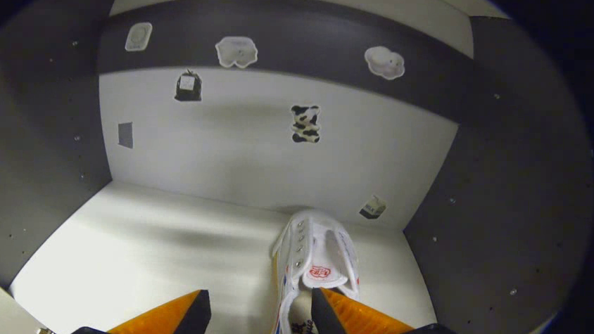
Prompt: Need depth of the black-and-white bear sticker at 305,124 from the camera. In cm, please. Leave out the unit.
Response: 26.4

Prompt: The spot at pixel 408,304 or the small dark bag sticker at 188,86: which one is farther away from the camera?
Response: small dark bag sticker at 188,86

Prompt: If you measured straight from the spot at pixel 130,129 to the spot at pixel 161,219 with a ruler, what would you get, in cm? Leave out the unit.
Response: 15.6

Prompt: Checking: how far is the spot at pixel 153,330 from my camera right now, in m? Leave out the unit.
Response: 0.063

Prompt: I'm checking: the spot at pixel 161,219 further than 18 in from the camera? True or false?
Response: false

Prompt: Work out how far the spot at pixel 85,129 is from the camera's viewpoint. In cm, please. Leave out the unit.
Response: 20.7

